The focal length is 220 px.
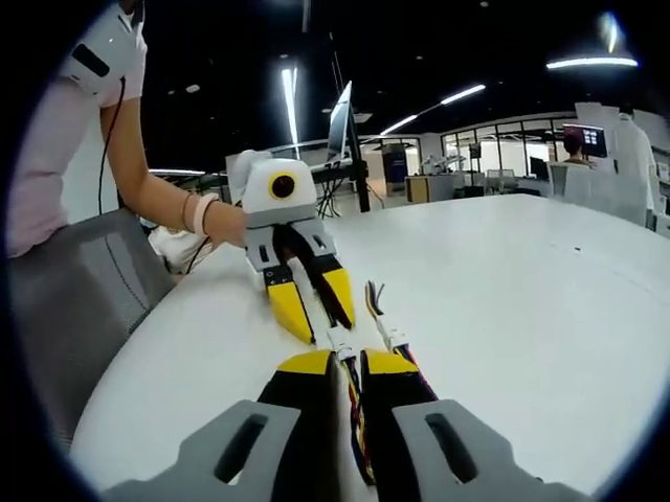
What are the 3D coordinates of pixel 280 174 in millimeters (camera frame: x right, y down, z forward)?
(-59, -78, 196)

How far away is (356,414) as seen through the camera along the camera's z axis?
9.3 cm

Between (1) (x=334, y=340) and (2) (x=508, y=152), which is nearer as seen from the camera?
(1) (x=334, y=340)

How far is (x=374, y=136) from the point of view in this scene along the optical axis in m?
5.33

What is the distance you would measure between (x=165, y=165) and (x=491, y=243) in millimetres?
6204

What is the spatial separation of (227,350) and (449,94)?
5.35 meters

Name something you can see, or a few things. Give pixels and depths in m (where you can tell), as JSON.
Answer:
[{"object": "white connector", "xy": [337, 340], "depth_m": 0.142}, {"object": "grey chair", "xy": [73, 303]}]

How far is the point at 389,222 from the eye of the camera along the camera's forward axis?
0.48 metres

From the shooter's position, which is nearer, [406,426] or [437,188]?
[406,426]

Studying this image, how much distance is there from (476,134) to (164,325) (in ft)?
22.33

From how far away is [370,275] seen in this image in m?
0.24

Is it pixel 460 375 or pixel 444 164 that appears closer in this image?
pixel 460 375

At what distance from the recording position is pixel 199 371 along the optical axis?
0.402 ft

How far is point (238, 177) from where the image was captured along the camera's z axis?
20.2cm

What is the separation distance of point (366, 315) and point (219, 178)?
6.15 metres

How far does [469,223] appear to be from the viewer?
38.8cm

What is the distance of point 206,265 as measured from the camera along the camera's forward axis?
374mm

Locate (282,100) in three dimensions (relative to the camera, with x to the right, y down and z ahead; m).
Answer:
(-1.137, -2.958, 3.374)
